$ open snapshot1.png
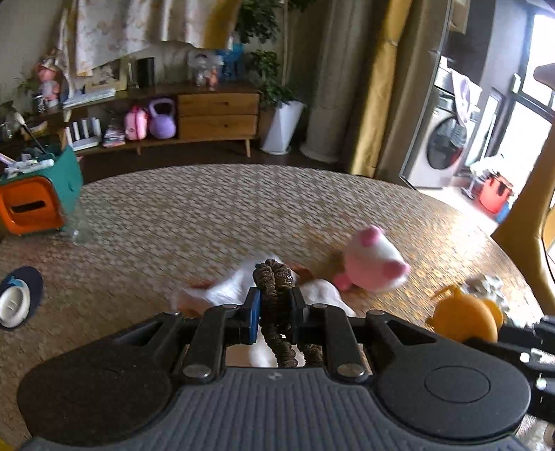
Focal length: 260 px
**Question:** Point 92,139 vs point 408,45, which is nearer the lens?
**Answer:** Point 408,45.

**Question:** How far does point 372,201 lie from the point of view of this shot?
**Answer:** Maybe 63 cm.

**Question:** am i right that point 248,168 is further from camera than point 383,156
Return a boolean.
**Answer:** False

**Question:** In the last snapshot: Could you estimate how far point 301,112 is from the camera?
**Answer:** Maybe 178 cm.

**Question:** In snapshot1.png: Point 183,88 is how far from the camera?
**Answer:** 142 cm or so.

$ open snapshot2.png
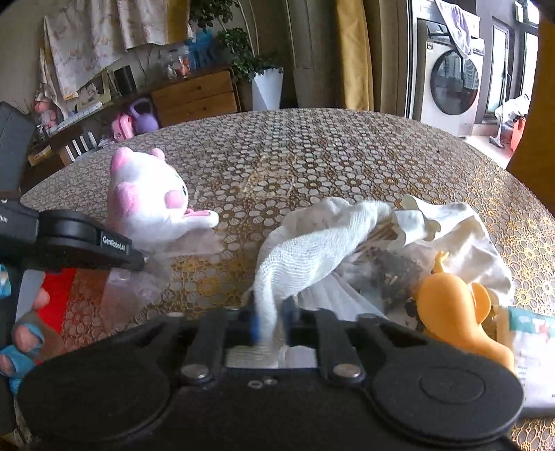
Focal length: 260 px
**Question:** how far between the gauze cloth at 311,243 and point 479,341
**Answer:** Best guess: 13 cm.

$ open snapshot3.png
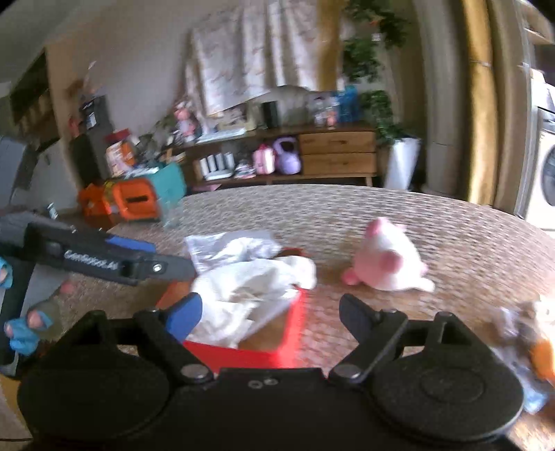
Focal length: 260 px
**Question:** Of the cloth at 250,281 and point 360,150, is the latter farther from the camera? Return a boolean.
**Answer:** True

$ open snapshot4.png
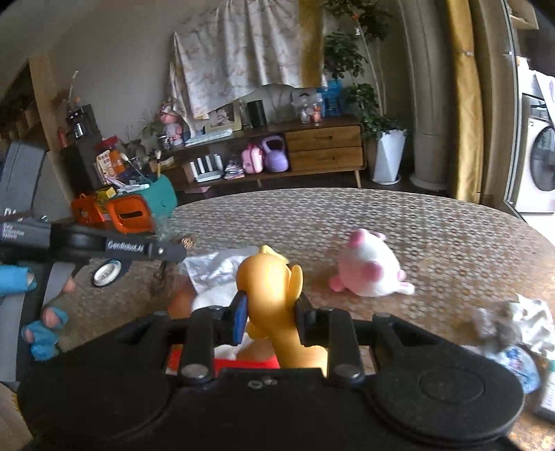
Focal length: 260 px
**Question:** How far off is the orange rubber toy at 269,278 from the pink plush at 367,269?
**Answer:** Approximately 25 cm.

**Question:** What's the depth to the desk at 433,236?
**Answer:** 48 cm, roughly.

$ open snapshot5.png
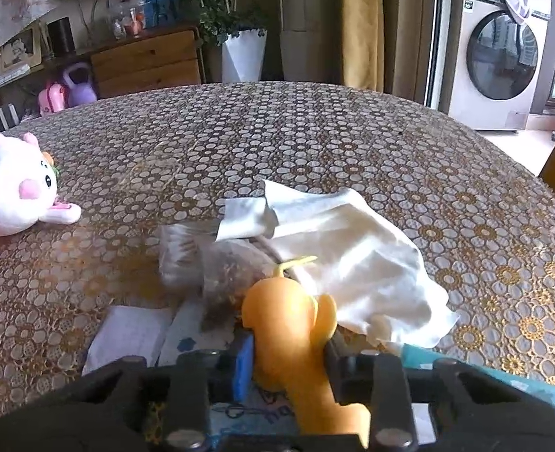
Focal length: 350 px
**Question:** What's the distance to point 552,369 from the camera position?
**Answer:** That's 15 cm.

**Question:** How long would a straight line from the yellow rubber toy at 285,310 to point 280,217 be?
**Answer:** Approximately 8 cm.

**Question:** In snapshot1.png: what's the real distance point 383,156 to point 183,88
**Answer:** It's about 139 cm.

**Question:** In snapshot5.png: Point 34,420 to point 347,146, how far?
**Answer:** About 36 cm.

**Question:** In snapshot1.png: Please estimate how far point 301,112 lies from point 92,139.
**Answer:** I'd say 149 cm.

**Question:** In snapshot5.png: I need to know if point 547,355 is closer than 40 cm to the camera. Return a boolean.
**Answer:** True

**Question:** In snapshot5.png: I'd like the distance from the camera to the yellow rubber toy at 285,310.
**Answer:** 13 cm from the camera.

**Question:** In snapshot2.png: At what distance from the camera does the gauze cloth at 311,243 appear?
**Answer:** It's about 13 cm away.

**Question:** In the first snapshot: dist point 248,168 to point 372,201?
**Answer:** Straight line: 33 cm.

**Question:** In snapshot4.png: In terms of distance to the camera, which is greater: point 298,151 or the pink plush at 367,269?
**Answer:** point 298,151

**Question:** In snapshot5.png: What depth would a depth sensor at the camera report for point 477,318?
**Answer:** It's 19 cm away.

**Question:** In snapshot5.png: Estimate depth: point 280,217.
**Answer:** I'd say 19 cm.

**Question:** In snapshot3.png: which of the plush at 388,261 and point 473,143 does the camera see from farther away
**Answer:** Probably point 473,143.

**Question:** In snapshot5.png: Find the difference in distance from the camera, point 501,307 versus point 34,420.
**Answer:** Roughly 14 cm.

